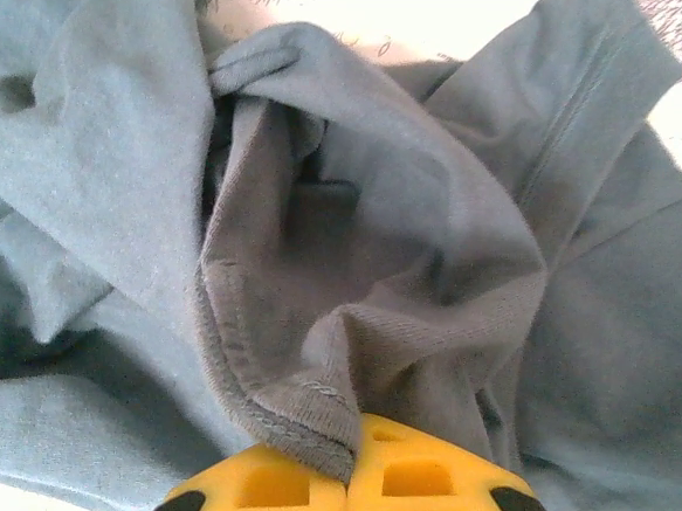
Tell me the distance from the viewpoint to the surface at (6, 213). 19.9 centimetres
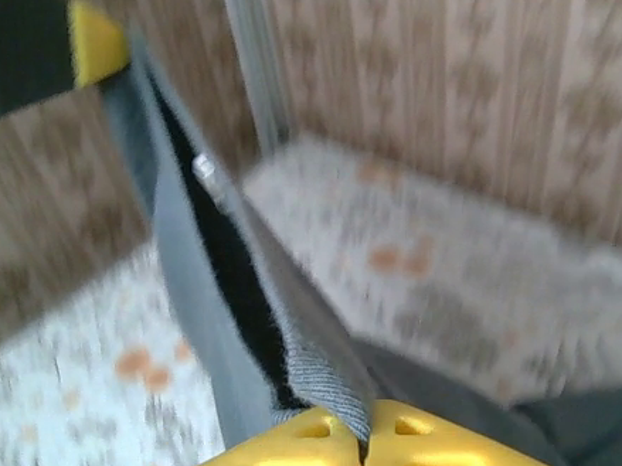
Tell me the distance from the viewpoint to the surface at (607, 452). 44.6 centimetres
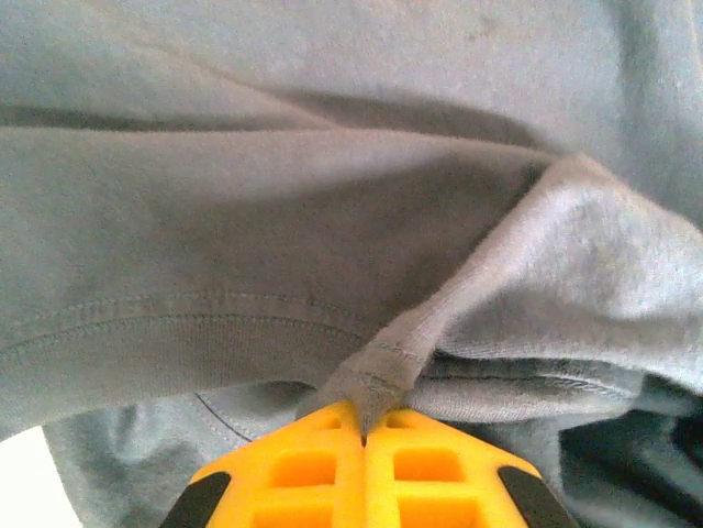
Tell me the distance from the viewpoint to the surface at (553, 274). 9.3 centimetres
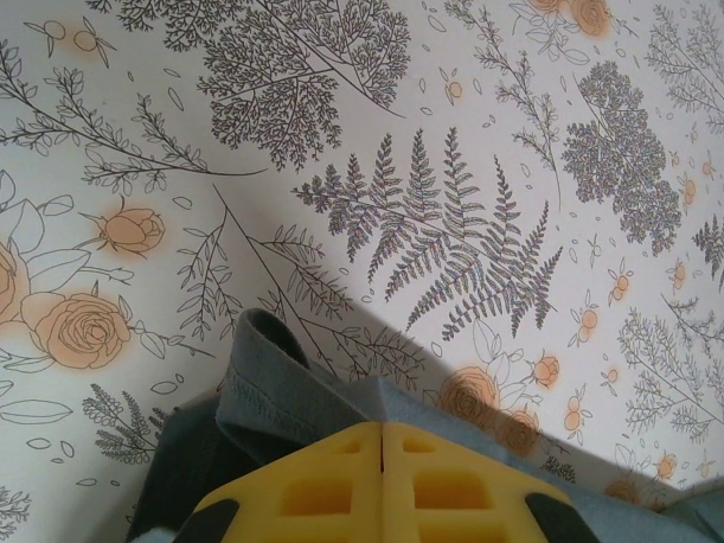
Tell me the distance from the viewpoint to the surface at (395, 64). 21.5 centimetres
